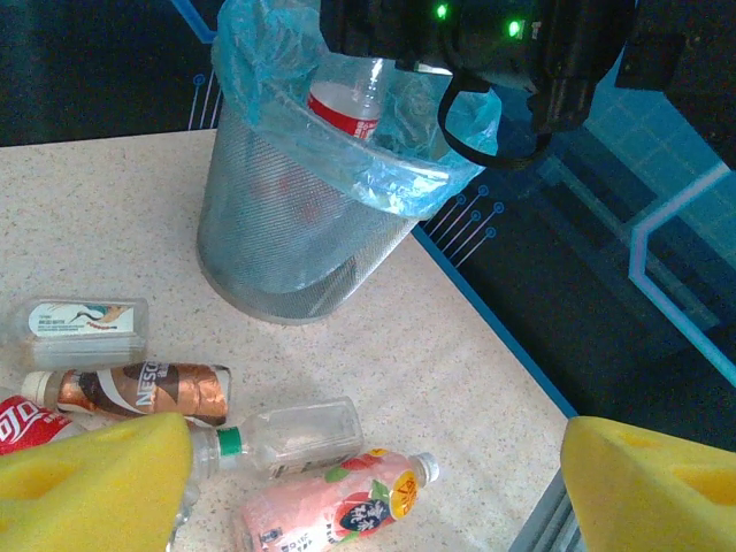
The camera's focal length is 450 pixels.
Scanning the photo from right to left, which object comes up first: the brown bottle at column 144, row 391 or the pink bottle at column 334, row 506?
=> the pink bottle
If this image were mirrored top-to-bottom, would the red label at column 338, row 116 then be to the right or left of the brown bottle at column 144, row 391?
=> right
